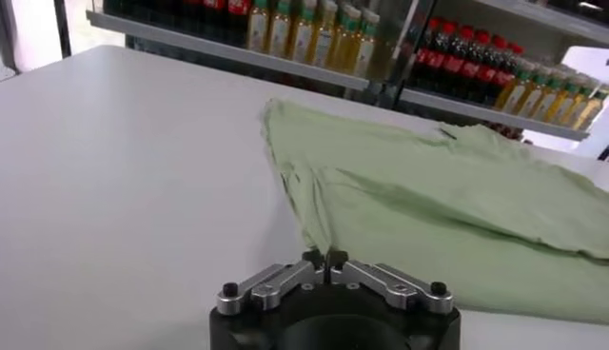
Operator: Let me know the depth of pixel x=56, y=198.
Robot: Pixel x=56, y=198 sits about 8.9in away.
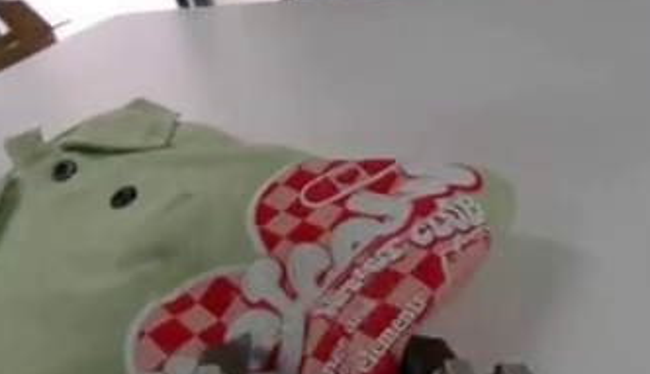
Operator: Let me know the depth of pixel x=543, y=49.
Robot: Pixel x=543, y=49 sits about 15.4in away.
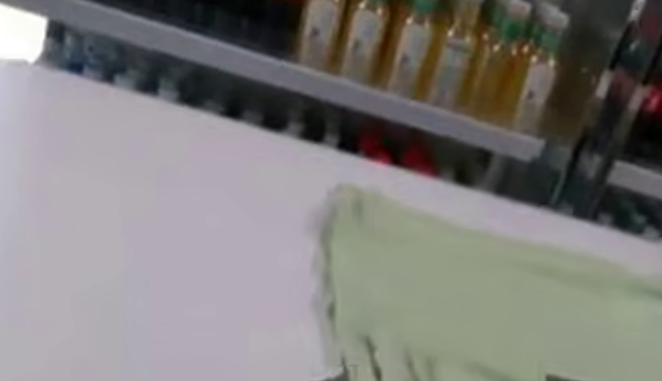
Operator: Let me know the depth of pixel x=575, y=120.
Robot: Pixel x=575, y=120 sits about 39.7in away.
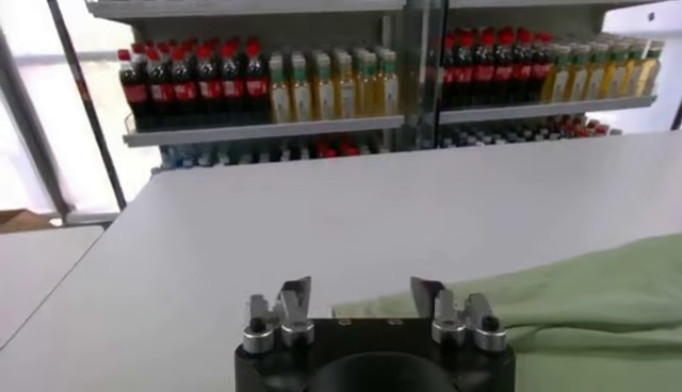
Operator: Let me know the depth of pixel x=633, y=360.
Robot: Pixel x=633, y=360 sits about 10.4in away.
